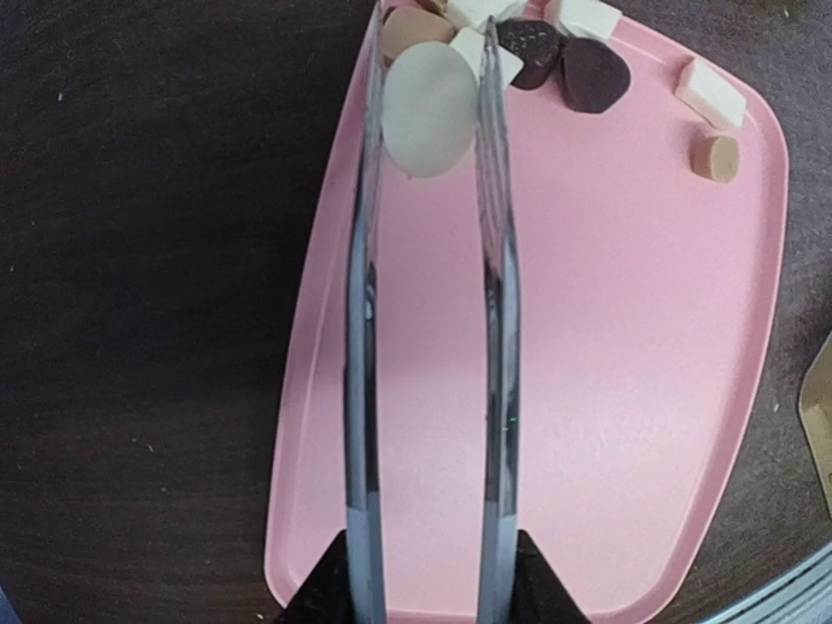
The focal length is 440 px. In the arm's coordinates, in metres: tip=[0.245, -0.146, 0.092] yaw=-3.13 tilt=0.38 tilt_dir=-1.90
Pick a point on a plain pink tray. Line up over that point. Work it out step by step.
Plain pink tray: at (624, 416)
Going straight down, the gripper lands at: (406, 440)
Gap right in the image ≈ 0.099 m
Gap up in the image ≈ 0.004 m
Image right, in the arm's axes = (cos(yaw), sin(yaw)) = (cos(-3.13), sin(-3.13)) = (-1.000, -0.012)
Image up, in the arm's axes = (-sin(yaw), cos(yaw)) = (0.012, -1.000)
Move = gap right · image right + gap up · image up = 0.099 · (-1.000, -0.012) + 0.004 · (0.012, -1.000) = (-0.099, -0.005) m
Target = tip + move = (0.245, -0.146) + (-0.099, -0.005) = (0.146, -0.151) m
Distance to move = √((-0.099)² + (-0.005)²) = 0.099 m
Already lined up (within 0.02 m)? 0.099 ≥ 0.02, so no
